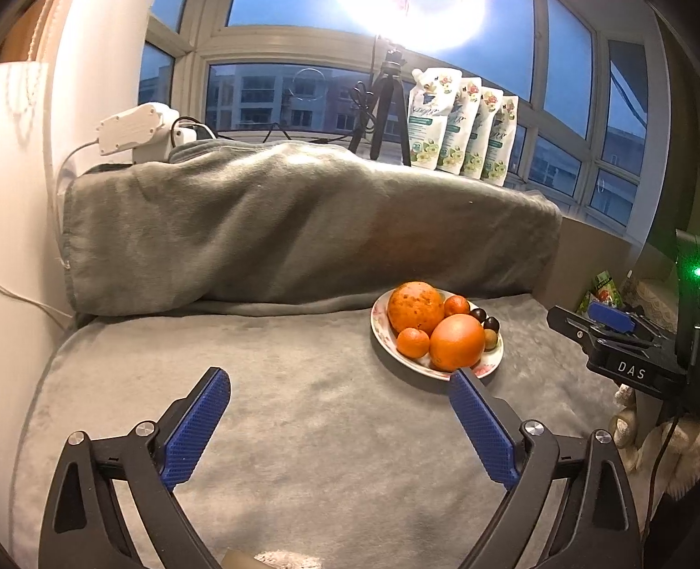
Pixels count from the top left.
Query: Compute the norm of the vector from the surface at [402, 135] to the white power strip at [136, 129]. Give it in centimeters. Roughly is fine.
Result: Straight-line distance, the surface at [402, 135] to the white power strip at [136, 129]: 37 centimetres.
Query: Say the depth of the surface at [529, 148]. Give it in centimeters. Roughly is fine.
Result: Looking through the camera, the surface at [529, 148] is about 115 centimetres away.
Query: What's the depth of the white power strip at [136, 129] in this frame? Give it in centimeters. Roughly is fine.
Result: The white power strip at [136, 129] has a depth from the camera of 22 centimetres.
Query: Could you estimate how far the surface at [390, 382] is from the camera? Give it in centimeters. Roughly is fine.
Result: The surface at [390, 382] has a depth from the camera of 29 centimetres.
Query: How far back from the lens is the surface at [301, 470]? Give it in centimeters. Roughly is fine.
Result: The range from the camera to the surface at [301, 470] is 19 centimetres.
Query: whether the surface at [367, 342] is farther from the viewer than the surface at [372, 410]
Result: yes
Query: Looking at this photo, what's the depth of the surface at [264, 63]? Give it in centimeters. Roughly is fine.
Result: The distance from the camera to the surface at [264, 63] comes out to 74 centimetres.
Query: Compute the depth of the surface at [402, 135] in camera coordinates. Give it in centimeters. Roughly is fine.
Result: The surface at [402, 135] has a depth from the camera of 38 centimetres.
